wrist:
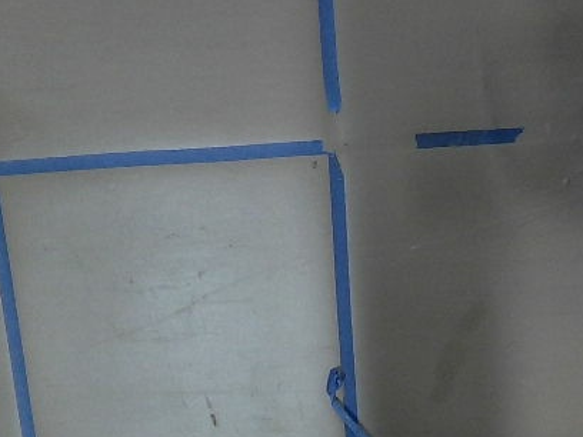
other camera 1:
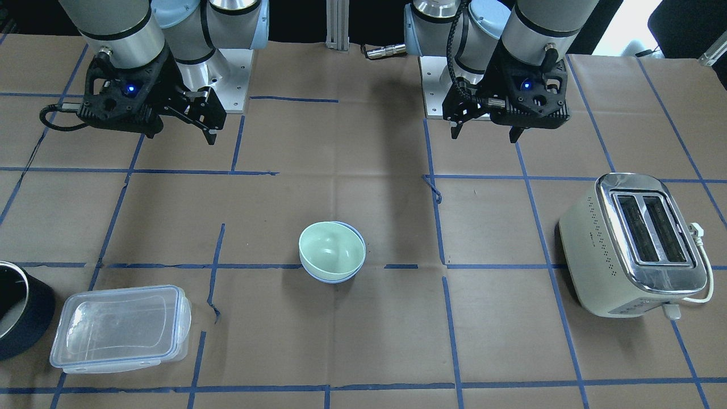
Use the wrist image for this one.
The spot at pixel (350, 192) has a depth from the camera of 46 cm.
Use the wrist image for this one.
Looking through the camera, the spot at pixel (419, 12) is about 44 cm away.
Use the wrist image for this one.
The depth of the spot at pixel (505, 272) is 46 cm.
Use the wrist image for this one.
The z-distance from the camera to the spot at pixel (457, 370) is 47 cm.
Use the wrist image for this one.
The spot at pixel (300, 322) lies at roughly 48 cm from the camera.
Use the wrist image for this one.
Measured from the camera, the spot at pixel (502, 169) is 45 cm away.
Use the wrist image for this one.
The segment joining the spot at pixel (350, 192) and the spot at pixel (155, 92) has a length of 15 cm.
